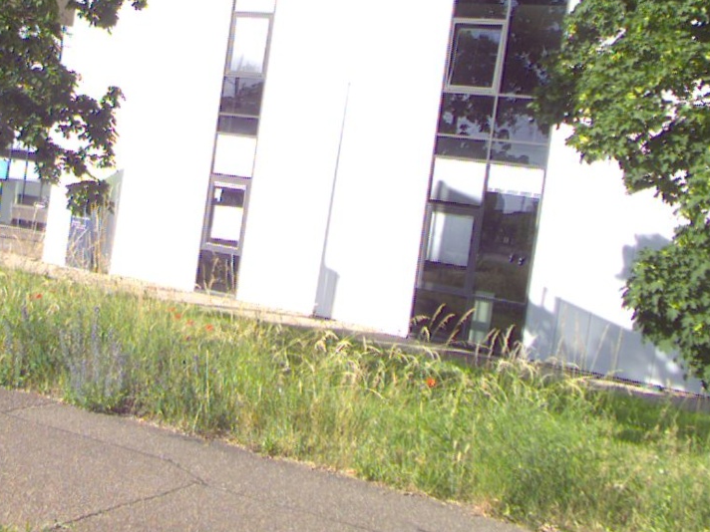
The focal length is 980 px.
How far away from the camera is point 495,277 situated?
28.5 meters

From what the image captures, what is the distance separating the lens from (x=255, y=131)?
23577 millimetres

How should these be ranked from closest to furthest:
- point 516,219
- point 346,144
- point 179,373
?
point 179,373 → point 346,144 → point 516,219

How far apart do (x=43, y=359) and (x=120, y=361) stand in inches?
25.2

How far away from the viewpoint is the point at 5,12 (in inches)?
530

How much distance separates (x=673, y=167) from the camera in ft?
28.6

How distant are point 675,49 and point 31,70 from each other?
34.0 feet

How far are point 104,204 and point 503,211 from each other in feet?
54.5

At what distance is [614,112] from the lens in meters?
9.20

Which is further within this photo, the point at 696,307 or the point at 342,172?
the point at 342,172

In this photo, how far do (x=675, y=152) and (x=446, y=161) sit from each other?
13.1 meters

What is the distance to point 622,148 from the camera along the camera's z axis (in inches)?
343

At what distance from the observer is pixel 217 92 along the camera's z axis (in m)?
23.7

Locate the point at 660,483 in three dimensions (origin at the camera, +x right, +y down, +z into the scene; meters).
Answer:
(3.40, 2.39, 12.35)

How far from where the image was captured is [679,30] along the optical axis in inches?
384

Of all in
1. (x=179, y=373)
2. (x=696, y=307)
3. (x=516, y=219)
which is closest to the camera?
(x=179, y=373)

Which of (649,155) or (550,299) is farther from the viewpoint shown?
(550,299)

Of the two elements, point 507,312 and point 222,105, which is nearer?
point 507,312

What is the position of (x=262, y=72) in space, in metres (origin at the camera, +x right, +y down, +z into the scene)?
(-2.20, -4.43, 23.19)

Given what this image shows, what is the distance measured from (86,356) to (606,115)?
5005 millimetres

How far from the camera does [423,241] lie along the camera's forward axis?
21847mm

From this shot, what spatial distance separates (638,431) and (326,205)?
9.77 m

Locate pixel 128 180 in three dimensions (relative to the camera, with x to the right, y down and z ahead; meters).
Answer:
(-5.80, -2.08, 24.52)
